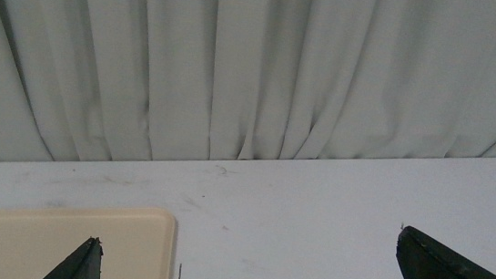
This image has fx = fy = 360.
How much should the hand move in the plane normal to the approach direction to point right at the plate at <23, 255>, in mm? Go 236 millimeters left and 259 millimeters down.
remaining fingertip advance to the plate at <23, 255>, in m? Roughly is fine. The plate at <23, 255> is 0.25 meters ahead.
